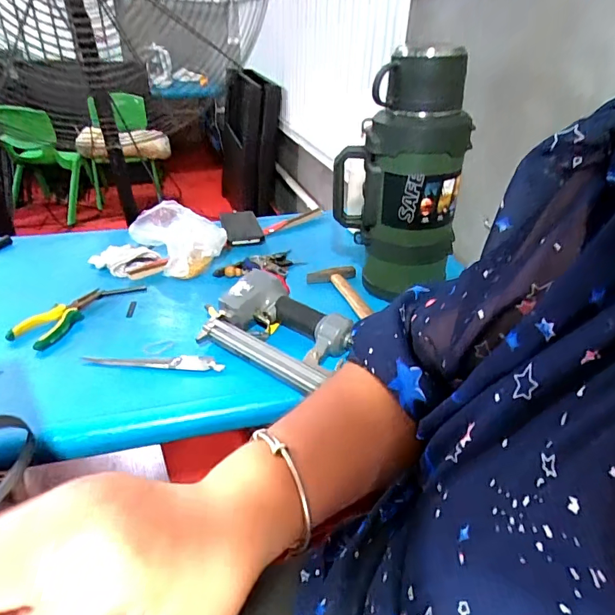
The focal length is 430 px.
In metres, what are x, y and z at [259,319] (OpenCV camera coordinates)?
(-0.073, 0.018, 0.656)

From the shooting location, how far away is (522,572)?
17.7 cm

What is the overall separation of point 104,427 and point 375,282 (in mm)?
467

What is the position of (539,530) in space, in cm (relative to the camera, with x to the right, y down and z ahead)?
(9.3, 9.0, 17.4)

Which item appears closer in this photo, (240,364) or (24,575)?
(24,575)

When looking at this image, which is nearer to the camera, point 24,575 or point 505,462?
point 24,575

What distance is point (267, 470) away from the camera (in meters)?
0.232

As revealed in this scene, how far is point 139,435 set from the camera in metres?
0.517

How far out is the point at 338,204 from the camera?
27.57 inches

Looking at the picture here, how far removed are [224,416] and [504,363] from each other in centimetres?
38.9

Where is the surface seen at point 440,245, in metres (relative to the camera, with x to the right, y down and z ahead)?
(0.213, -0.100, 0.693)

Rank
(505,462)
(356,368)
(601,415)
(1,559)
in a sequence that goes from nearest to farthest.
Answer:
(1,559), (601,415), (505,462), (356,368)

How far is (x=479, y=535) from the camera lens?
199mm

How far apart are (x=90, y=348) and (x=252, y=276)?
0.255 meters

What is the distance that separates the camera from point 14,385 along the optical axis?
21.53 inches

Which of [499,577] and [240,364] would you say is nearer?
[499,577]

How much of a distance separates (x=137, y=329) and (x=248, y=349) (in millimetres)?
210

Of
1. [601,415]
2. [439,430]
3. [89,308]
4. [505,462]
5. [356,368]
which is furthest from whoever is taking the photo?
[89,308]

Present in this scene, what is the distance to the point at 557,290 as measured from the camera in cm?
20.3

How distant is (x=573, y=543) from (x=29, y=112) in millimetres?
2844

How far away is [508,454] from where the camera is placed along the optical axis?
21.4cm

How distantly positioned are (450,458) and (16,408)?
501 mm

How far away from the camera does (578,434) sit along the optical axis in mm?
183
